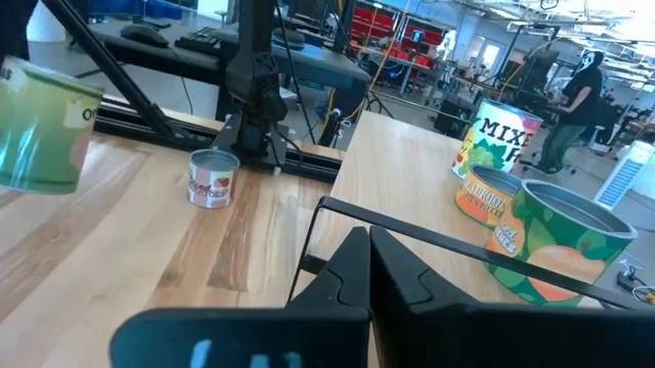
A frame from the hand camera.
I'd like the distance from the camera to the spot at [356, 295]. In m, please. Estimated at 0.061 m.
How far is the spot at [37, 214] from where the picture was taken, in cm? Roughly 34.8 cm from the viewpoint.
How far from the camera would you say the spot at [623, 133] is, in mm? It's roughly 4106 mm from the lens.
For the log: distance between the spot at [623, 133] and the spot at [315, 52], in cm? It's about 482.7 cm.
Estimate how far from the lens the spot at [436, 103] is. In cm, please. Looks like 446.2 cm.
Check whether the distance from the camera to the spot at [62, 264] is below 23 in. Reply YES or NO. YES
